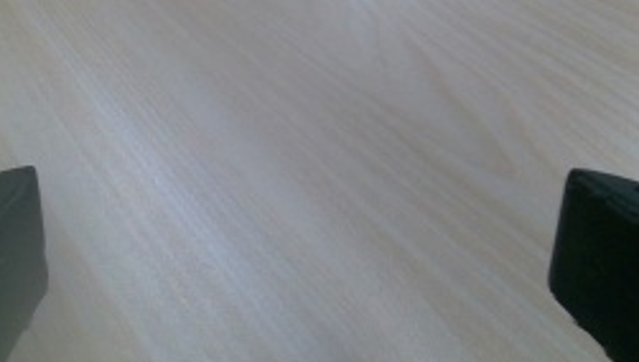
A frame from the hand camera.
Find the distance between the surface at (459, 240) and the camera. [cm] 18.1
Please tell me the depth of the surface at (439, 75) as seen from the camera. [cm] 21.8
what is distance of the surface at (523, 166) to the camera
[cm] 19.9
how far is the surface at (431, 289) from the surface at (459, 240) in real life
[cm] 2.0
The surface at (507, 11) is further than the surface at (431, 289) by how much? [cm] 7.1
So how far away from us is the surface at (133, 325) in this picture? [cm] 15.1
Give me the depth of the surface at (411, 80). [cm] 21.5
